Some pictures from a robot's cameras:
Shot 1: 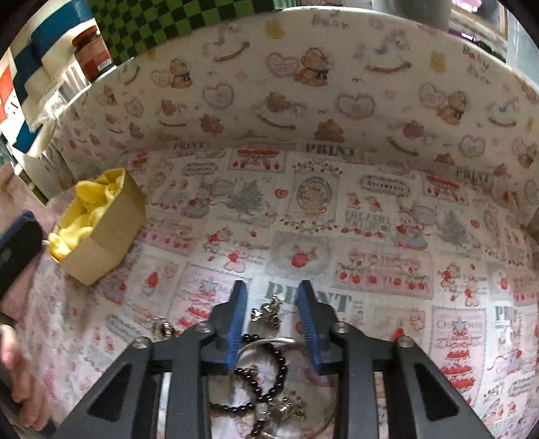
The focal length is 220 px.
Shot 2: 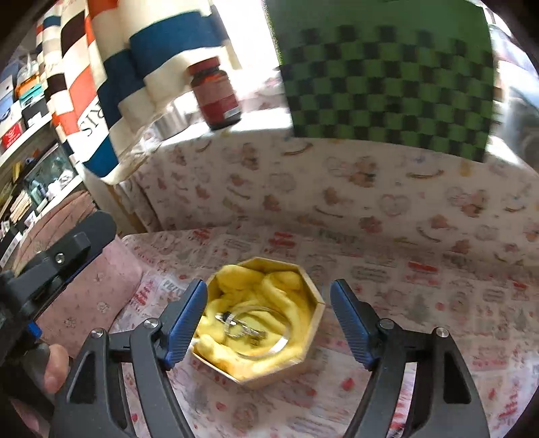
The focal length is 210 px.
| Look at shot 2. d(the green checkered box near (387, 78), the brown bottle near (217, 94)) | 0.203 m |
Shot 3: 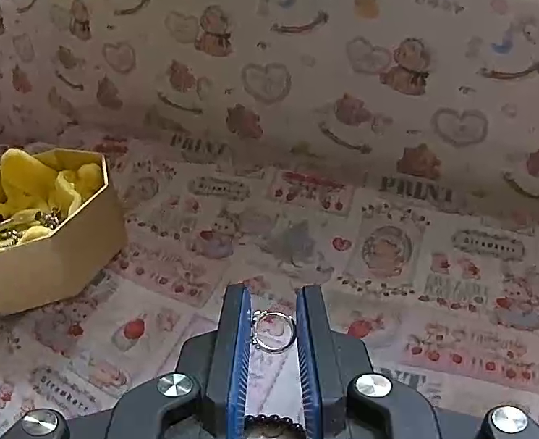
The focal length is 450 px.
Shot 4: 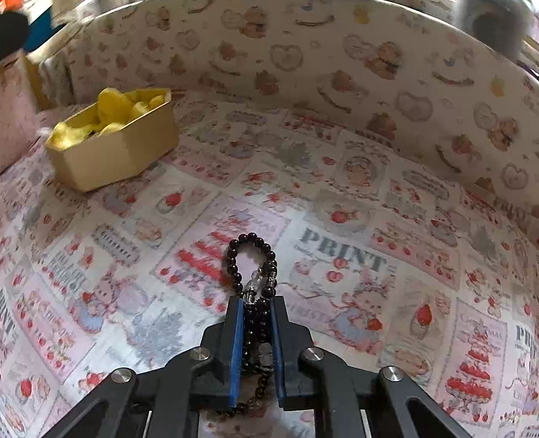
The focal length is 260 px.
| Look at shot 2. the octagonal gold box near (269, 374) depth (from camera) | 0.121 m |
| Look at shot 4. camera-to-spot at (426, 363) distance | 0.103 m |
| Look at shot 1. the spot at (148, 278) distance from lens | 0.146 m |
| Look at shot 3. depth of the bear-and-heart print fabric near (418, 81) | 0.248 m |
